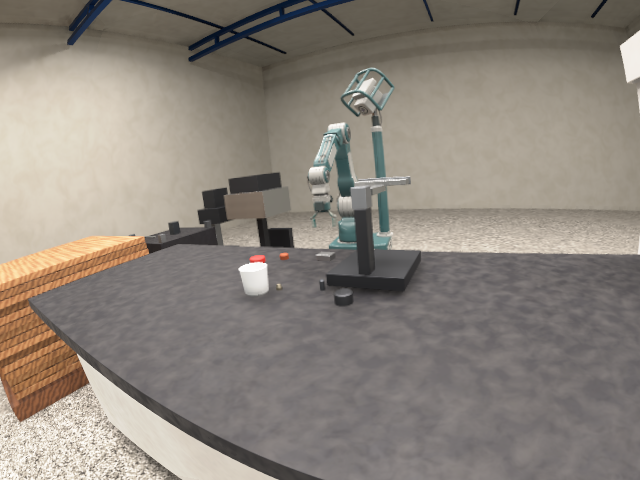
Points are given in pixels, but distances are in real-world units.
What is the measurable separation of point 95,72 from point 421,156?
24.188 feet

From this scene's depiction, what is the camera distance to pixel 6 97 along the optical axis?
2.849m

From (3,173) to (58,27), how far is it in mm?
2748

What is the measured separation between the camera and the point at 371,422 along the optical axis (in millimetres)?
415

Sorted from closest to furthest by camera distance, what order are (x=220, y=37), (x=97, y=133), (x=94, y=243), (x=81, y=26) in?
1. (x=94, y=243)
2. (x=81, y=26)
3. (x=97, y=133)
4. (x=220, y=37)

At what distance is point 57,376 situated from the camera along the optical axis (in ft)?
4.994

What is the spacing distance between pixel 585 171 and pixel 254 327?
8.177 meters

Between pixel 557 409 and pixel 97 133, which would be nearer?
pixel 557 409

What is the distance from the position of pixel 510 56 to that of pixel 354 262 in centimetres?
773.3

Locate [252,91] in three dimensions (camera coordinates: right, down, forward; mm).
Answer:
(-1950, -4291, 8388)

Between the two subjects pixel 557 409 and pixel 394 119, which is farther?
pixel 394 119

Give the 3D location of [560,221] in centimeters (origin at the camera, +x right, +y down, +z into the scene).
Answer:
(459.6, -35.4, 487.9)

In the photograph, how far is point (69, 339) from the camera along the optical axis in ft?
2.344

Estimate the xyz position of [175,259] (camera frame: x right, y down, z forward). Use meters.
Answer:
(-0.749, 0.101, 1.534)

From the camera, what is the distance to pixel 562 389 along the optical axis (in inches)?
14.77

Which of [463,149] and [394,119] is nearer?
[463,149]

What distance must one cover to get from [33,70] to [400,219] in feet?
24.947

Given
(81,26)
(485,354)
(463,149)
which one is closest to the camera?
(485,354)

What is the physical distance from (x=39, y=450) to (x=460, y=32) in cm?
941.3

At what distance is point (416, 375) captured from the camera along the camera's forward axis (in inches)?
20.04

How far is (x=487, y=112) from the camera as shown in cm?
634.3

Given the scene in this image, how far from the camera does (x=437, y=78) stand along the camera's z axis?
6654 millimetres

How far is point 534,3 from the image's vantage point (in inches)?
168.03
